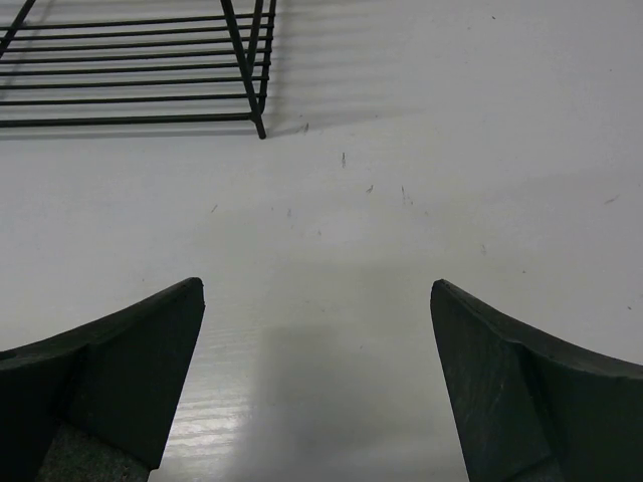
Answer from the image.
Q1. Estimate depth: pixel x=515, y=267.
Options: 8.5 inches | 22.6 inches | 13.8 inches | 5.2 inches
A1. 8.5 inches

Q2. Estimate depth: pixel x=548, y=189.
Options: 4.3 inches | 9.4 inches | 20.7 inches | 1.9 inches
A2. 9.4 inches

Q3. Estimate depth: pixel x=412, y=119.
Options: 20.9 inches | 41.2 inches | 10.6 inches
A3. 10.6 inches

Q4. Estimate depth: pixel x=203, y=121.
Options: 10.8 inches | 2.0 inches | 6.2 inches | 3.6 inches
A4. 10.8 inches

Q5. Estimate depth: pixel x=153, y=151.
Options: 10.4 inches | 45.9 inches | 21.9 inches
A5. 10.4 inches

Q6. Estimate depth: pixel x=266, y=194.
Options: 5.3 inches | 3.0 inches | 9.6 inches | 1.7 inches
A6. 9.6 inches

